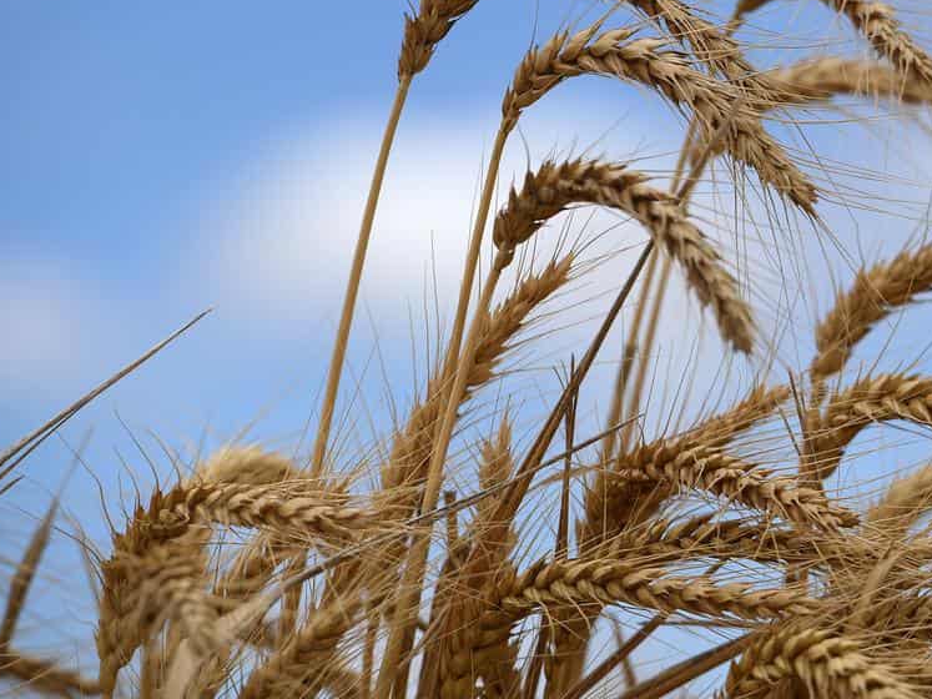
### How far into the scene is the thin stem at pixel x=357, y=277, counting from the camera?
About 39.1 centimetres.

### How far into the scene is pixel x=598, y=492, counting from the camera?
About 35.0 centimetres.

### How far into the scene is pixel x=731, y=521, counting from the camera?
About 32.9 centimetres.

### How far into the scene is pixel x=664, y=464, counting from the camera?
About 33.6 centimetres.

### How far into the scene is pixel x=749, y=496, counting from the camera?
About 32.3 centimetres.

